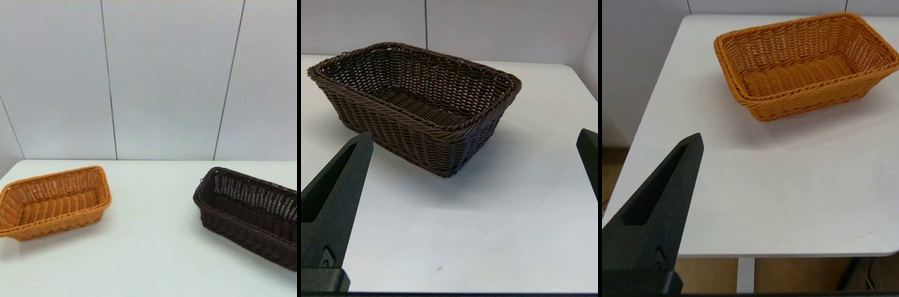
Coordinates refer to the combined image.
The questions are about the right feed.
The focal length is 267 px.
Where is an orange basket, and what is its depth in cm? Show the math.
Position in the image: (805, 62)
Opposite edges: (799, 18), (821, 108)
Size in the image = sqrt((821 - 799)^2 + (108 - 18)^2) = 93 px
Real size: about 17.9 cm
Distance from the camera = focal length * real size / size in the image = 267 * 17.9 / 93 = 51.4 cm
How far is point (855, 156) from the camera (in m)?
0.441
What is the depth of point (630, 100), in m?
0.928
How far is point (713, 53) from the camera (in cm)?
57.9
